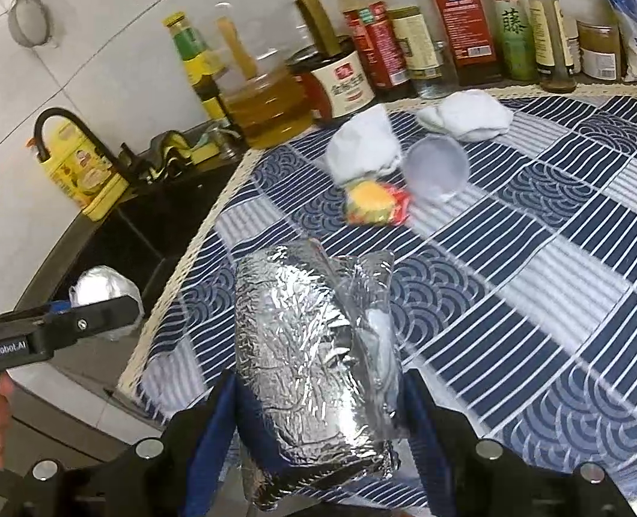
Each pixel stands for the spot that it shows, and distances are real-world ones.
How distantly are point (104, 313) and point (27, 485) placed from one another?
0.153 meters

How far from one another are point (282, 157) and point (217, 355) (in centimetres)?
30.1

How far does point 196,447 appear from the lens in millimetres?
76

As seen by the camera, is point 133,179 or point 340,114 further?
point 133,179

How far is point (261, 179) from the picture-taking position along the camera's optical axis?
1.568 feet

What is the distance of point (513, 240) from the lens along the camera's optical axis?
0.847 feet

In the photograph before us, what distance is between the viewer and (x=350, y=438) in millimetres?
84

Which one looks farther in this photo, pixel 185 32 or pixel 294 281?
pixel 185 32

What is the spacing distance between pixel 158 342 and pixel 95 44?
2.184 feet

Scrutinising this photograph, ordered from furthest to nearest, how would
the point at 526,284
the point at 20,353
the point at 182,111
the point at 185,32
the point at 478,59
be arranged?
1. the point at 182,111
2. the point at 185,32
3. the point at 478,59
4. the point at 526,284
5. the point at 20,353

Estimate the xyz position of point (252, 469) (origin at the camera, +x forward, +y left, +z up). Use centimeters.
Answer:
(9.5, 2.0, -6.2)

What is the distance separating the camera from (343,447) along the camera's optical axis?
0.083m

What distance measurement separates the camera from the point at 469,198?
1.010 feet

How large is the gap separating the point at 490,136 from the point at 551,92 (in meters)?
0.148

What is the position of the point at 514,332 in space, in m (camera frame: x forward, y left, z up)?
(0.210, -0.126, -0.046)

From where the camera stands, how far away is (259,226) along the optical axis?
41.1 centimetres

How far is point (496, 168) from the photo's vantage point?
32.0 cm

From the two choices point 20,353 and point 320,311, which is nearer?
point 320,311

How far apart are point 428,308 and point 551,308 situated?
3.47 inches

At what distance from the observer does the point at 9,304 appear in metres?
0.577

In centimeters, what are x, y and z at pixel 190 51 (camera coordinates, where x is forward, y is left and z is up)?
(51.3, 20.7, 34.3)

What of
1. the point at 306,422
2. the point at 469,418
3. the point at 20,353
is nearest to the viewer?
the point at 306,422

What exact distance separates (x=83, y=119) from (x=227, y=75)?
0.533 metres
